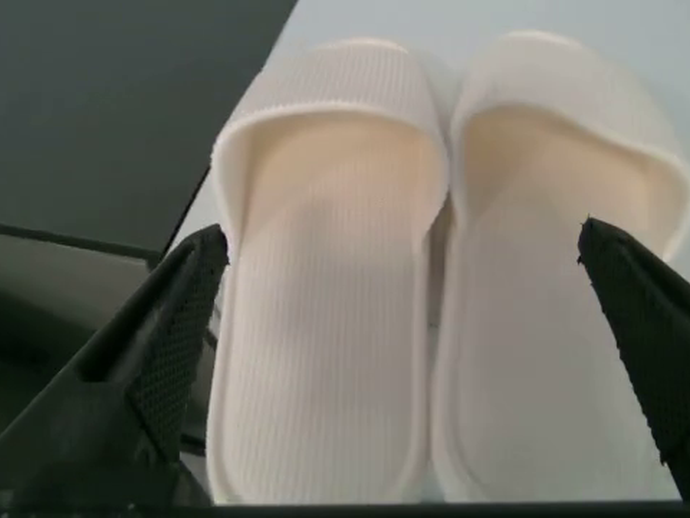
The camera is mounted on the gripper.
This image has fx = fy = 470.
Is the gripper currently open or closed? The gripper is open.
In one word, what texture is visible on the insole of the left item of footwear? Ribbed
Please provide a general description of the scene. A pair of pale slippers lies side by side on a light-coloured surface, viewed from above. Dark gripper fingers extend into the view from the left and right edges. A dark grey area is visible in the upper left, beyond the edge of the surface.
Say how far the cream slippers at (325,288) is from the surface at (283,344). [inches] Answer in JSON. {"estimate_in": 1.1}
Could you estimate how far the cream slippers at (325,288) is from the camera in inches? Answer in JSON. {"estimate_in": 7.9}
